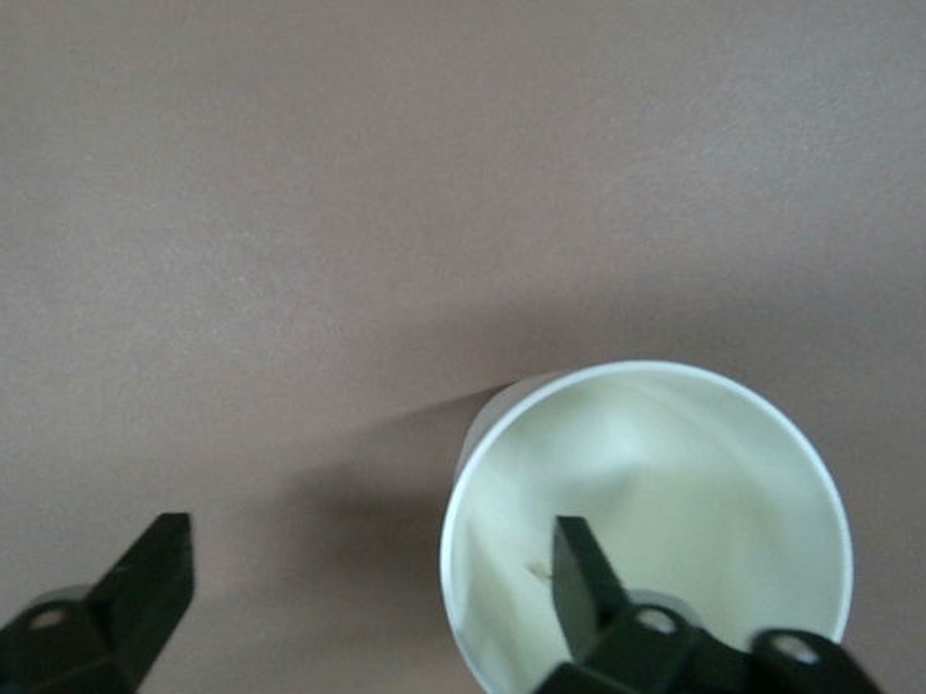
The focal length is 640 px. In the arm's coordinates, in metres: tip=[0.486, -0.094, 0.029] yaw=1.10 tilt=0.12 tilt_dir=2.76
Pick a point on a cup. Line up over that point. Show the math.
Cup: pixel (646, 522)
Going straight down, the gripper lands at: (381, 514)
Offset right in the image ≈ 0.080 m
Offset up in the image ≈ 0.000 m
Image right, in the arm's axes = (cos(yaw), sin(yaw)) = (cos(1.10), sin(1.10)) = (0.454, 0.891)
Image up, in the arm's axes = (-sin(yaw), cos(yaw)) = (-0.891, 0.454)
Move = offset right × image right + offset up × image up = 0.080 × (0.454, 0.891) + 0.000 × (-0.891, 0.454) = (0.036, 0.071) m
Goal = tip + move = (0.486, -0.094) + (0.036, 0.071) = (0.522, -0.023) m
Length of the move = √(0.036² + 0.071²) = 0.080 m
Already lined up (within 0.02 m)? 0.080 ≥ 0.02, so no
